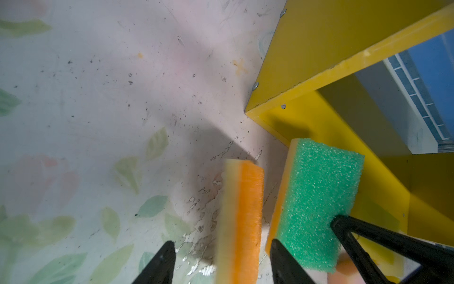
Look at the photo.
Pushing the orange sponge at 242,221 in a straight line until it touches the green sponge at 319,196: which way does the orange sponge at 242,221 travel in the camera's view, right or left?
Right.
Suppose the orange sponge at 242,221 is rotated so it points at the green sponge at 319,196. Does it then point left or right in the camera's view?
Right.
